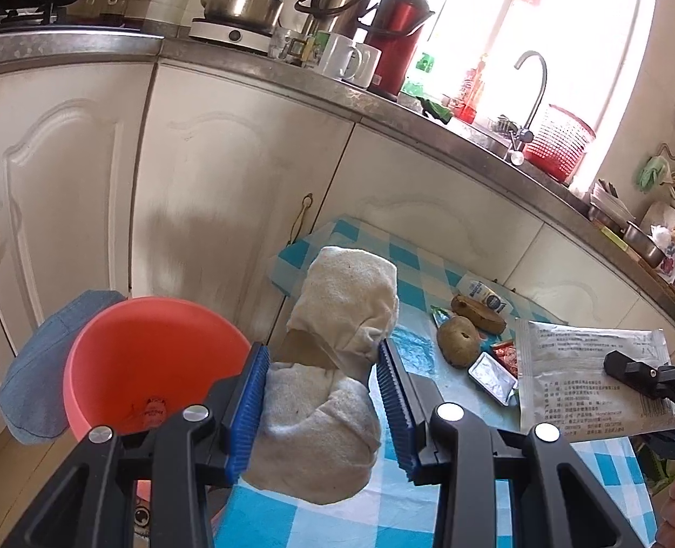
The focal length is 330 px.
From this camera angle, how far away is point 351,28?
0.721m

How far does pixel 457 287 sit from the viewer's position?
50.6cm

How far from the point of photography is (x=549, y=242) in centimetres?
56.5

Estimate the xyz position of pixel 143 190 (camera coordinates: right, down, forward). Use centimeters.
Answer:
(-43.2, -18.7, 63.5)

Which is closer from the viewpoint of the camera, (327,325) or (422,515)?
(327,325)

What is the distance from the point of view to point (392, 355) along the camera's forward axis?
0.108 meters

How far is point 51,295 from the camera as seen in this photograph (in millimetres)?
472

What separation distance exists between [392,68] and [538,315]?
714mm

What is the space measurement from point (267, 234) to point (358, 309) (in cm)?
55.4

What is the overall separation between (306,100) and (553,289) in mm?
628

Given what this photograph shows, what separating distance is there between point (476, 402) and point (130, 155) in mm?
750

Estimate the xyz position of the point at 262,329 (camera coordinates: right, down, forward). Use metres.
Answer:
(-0.181, 0.135, 0.779)

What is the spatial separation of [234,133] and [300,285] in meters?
0.315

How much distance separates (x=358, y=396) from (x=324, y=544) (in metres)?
0.135

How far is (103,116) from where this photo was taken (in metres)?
0.434

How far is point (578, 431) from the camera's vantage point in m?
0.141

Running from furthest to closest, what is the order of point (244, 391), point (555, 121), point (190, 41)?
point (555, 121) > point (190, 41) > point (244, 391)

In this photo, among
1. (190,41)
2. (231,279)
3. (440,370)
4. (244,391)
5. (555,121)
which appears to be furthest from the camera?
(555,121)

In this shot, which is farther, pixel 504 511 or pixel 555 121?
pixel 555 121

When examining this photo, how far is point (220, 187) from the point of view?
0.609 metres

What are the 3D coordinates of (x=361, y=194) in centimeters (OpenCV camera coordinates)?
(4.3, -14.2, 58.0)

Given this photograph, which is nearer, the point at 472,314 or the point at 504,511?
the point at 504,511

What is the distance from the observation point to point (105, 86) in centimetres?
39.5
